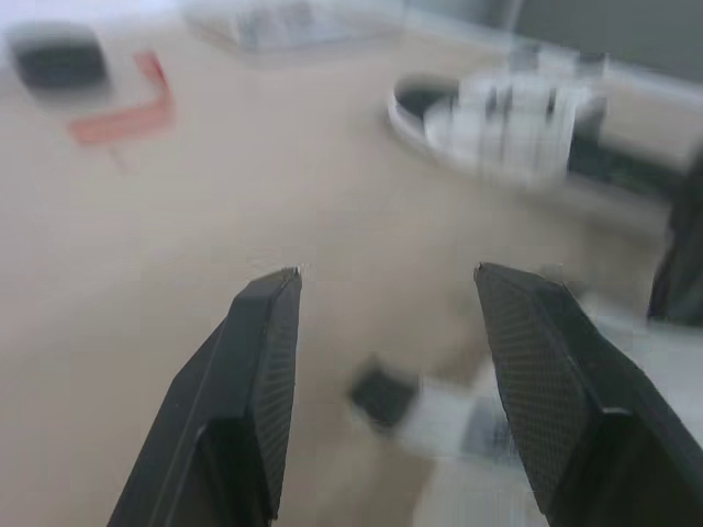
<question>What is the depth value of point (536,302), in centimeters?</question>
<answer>7.4</answer>
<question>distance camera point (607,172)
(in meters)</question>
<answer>0.274</answer>
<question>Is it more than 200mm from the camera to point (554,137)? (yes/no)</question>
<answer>Yes.</answer>
